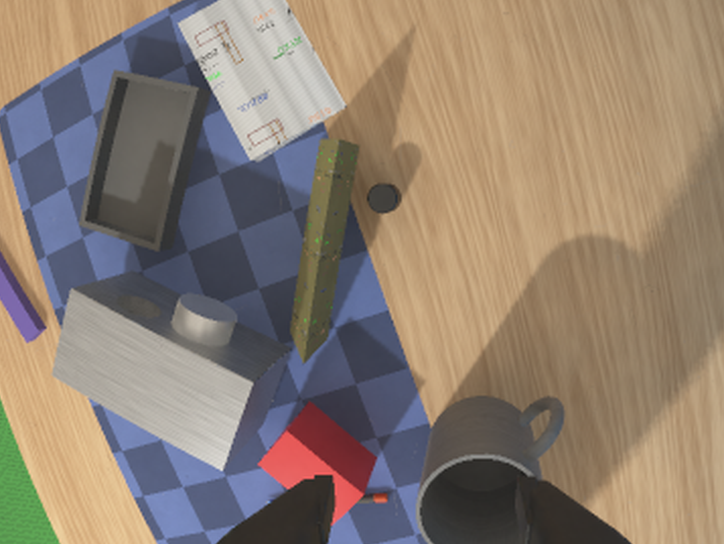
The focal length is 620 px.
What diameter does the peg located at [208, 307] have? 1.8 inches.
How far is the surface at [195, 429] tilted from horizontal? 0°.
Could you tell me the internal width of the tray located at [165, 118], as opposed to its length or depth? 2.8 inches.
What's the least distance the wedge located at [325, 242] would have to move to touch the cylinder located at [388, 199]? 0.7 inches.
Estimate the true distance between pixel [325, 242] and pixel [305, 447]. 5.8 inches.
